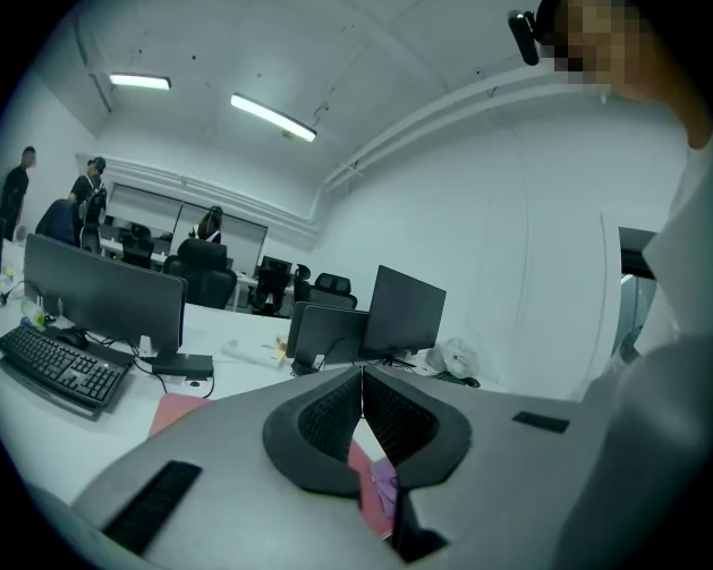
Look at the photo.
**Question:** Give me the depth of the point at 232,252. Measure in m.
**Answer:** ~2.88 m

**Question:** Give me the depth of the point at 346,200. Measure in m.
**Answer:** ~2.93 m

**Question:** Give me the depth of the point at 400,273. Measure in m.
**Answer:** ~0.71 m

